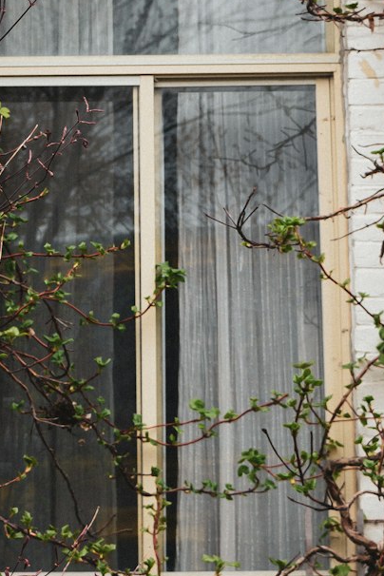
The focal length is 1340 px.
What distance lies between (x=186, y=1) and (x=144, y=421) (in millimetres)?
1338

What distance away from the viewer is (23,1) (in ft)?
13.9

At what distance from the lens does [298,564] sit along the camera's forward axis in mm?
3836

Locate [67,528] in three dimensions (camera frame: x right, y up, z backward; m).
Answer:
(-0.36, -0.69, -3.93)

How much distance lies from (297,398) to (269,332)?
22cm

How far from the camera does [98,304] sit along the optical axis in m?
4.11

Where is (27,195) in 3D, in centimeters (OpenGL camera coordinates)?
(-51, 28, -410)

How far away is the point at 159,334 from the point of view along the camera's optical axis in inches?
162

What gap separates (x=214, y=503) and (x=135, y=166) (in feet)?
3.44

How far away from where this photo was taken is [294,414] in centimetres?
414

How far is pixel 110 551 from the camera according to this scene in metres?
3.87

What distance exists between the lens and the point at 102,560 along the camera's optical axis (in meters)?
3.73

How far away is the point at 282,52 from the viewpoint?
4.26 meters

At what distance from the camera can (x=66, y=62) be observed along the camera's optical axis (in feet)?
13.7

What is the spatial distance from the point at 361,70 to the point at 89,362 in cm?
122

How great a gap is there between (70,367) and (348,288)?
0.88 m

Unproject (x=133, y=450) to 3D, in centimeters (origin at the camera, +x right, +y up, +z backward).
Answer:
(-18, -48, -407)

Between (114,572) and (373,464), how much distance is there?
786mm
